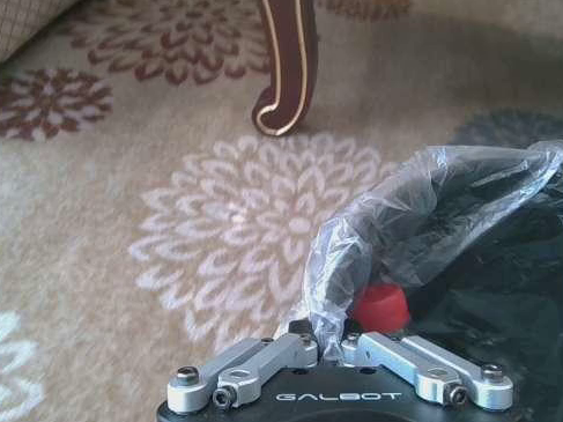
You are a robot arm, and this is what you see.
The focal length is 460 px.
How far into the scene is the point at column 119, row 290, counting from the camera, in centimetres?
55.6 cm
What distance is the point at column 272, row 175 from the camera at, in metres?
0.720 m
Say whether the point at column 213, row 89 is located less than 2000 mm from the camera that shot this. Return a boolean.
true
